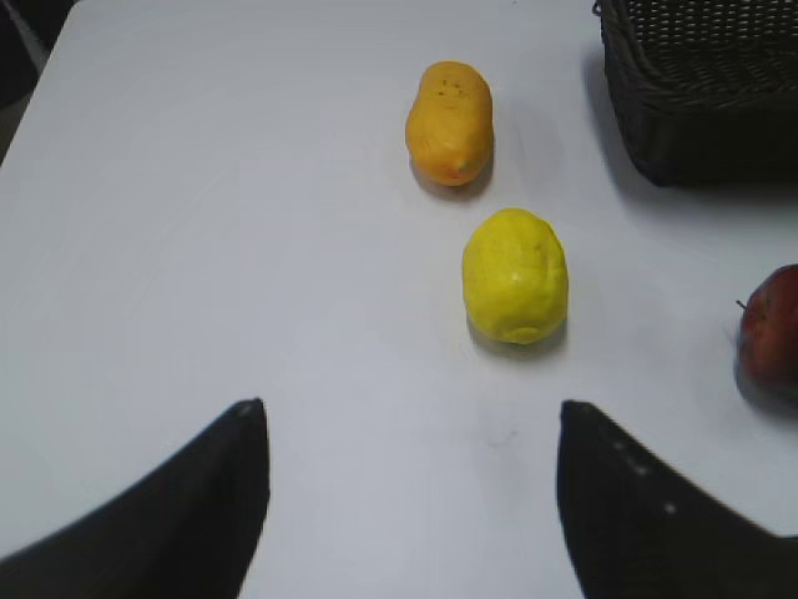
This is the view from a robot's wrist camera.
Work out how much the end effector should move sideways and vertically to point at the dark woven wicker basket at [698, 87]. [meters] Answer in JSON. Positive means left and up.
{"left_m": -0.17, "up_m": 0.05}
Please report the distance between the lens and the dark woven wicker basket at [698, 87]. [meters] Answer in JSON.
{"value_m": 0.35}
